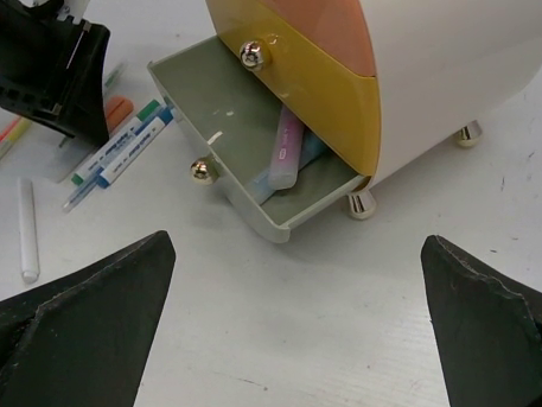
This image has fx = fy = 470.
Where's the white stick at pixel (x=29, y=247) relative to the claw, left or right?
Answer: Going by the photo, left.
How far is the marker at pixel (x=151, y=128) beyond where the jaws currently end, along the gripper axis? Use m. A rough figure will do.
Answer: 0.27m forward.
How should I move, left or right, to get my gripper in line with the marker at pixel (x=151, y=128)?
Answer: From what I can see, left.
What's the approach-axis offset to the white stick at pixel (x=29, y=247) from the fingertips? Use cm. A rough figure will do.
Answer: 14cm along the approach axis.
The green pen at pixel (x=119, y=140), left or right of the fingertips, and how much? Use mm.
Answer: 197mm left or so.
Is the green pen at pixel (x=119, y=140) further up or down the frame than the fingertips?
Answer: The green pen at pixel (x=119, y=140) is further up in the frame.
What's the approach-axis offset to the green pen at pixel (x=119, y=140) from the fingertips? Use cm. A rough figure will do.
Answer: 26cm in the pointing direction.
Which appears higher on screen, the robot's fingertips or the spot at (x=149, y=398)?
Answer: In the frame, the robot's fingertips appear higher than the spot at (x=149, y=398).
